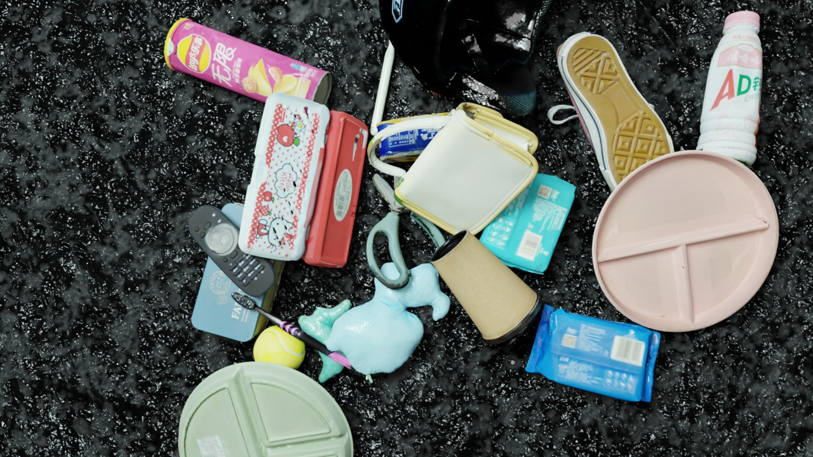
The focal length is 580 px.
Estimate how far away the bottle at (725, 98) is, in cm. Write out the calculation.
Opposite edges: (744, 10), (725, 156)
Actual size across the view ≈ 18.7 cm
Size in the image = √((744 − 725)² + (156 − 10)²) = 147 px
Depth = focal length × actual size / size in the image = 580 × 18.7 / 147 = 73.8 cm
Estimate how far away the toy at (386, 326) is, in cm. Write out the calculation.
Opposite edges: (437, 272), (350, 361)
Actual size across the view ≈ 16.2 cm
Size in the image = √((437 − 350)² + (361 − 272)²) = 124 px
Depth = focal length × actual size / size in the image = 580 × 16.2 / 124 = 75.8 cm
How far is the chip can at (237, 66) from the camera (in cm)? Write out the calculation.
Opposite edges: (165, 38), (328, 99)
Actual size across the view ≈ 23.2 cm
Size in the image = √((328 − 165)² + (99 − 38)²) = 174 px
Depth = focal length × actual size / size in the image = 580 × 23.2 / 174 = 77.3 cm
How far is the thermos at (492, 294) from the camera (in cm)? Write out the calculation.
Opposite edges: (453, 235), (521, 331)
Actual size across the view ≈ 14.6 cm
Size in the image = √((521 − 453)² + (331 − 235)²) = 118 px
Depth = focal length × actual size / size in the image = 580 × 14.6 / 118 = 71.8 cm
